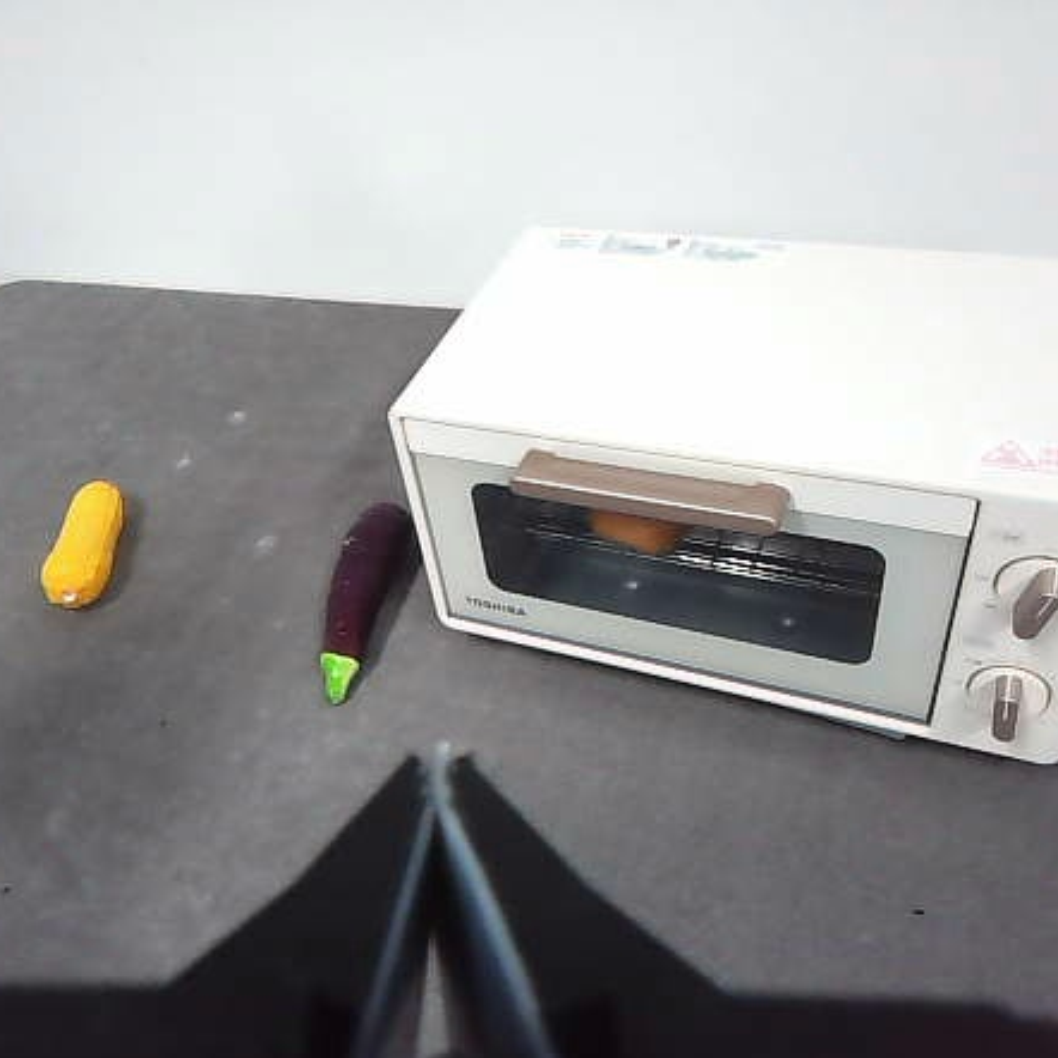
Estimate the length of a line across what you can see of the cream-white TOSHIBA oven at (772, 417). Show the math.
Real size ~ 26.6 cm
Endpoints: (753, 696), (784, 245)
Size in pixels = sqrt((784 - 753)**2 + (696 - 245)**2) = 452 px
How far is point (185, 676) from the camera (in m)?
0.737
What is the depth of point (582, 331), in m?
0.611
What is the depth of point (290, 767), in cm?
67.1
